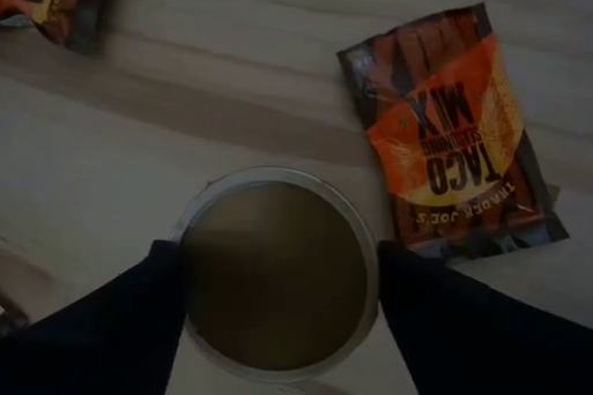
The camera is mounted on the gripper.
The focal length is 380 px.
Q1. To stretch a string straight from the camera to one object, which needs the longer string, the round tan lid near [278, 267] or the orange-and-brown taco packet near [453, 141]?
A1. The orange-and-brown taco packet

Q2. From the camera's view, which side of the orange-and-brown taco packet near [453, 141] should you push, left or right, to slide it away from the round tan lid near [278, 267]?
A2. Left

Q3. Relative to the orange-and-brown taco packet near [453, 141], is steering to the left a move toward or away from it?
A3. Away from

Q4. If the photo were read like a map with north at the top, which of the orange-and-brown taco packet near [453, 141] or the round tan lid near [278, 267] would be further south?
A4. The round tan lid

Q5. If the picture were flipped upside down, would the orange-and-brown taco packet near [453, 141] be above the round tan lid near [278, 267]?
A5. No

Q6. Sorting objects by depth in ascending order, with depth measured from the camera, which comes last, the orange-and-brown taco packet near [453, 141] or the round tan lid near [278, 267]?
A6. The orange-and-brown taco packet

